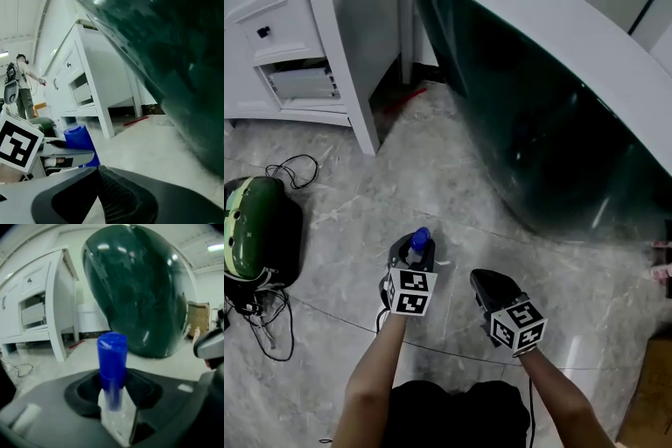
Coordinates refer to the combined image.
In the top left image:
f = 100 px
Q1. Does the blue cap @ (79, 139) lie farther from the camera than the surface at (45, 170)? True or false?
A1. true

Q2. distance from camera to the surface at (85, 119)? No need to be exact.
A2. Roughly 139 centimetres.

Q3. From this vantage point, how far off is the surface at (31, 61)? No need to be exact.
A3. Looks like 372 centimetres.

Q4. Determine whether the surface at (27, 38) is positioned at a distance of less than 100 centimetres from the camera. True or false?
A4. false

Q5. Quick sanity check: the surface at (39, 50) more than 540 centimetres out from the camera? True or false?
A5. false

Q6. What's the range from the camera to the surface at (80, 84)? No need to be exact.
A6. Roughly 78 centimetres from the viewpoint.

